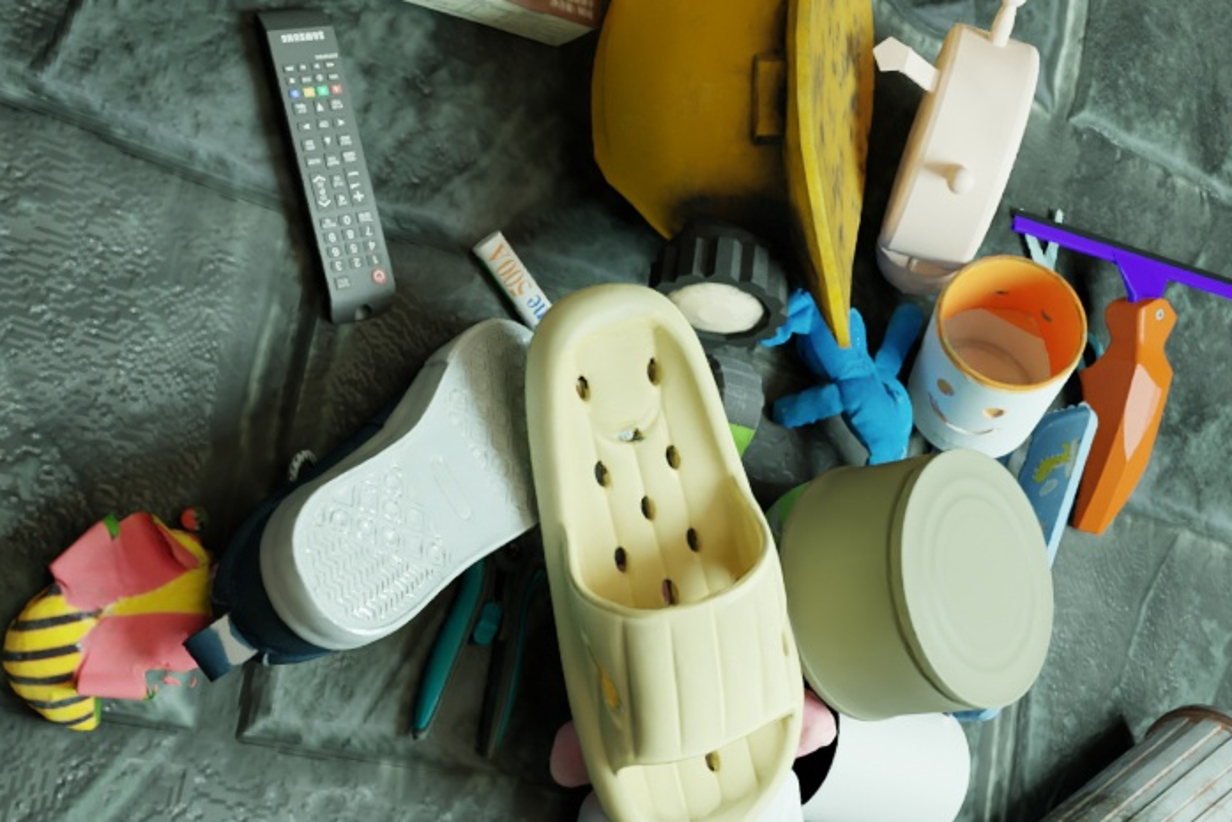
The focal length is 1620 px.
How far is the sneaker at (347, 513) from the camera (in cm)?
72.1
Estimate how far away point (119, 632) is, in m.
0.64
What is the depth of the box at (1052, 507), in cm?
94.9
